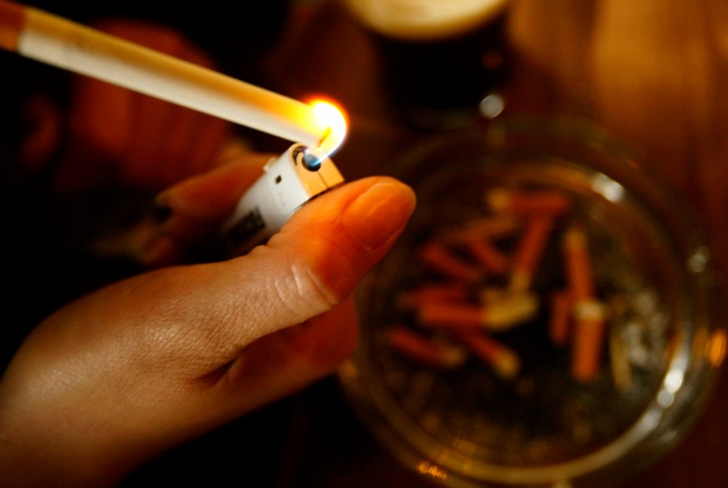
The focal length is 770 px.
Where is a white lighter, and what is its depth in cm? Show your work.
Location: (279, 196)
Opposite edges: (226, 244), (324, 154)
Apparent size = sqrt((324 - 226)^2 + (244 - 154)^2) = 133 px
Actual size: about 2.8 cm
Distance from the camera = focal length * actual size / apparent size = 770 * 2.8 / 133 = 16.2 cm
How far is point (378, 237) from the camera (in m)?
0.162
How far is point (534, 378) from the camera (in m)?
0.243
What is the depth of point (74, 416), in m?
0.167
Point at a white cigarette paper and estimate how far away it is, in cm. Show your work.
Location: (169, 78)
Opposite edges: (23, 29), (339, 141)
Apparent size = sqrt((339 - 23)^2 + (141 - 29)^2) = 335 px
Actual size: about 5.6 cm
Distance from the camera = focal length * actual size / apparent size = 770 * 5.6 / 335 = 12.9 cm
